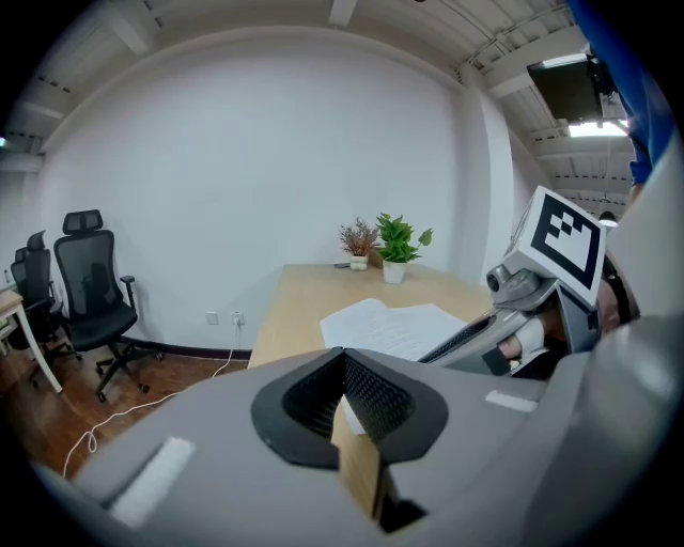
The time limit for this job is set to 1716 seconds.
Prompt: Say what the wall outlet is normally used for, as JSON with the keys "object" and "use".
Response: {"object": "wall outlet", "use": "supplying electrical power to plugged-in devices"}

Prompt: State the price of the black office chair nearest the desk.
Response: Can't tell from the photo

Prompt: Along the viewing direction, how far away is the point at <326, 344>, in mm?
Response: Estimated at 296 mm.

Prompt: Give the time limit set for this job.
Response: 1716 seconds

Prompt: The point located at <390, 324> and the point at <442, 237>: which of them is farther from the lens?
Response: The point at <442, 237> is deeper.

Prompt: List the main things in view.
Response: Office chairs, desk, potted plants, papers, grippers, white cable

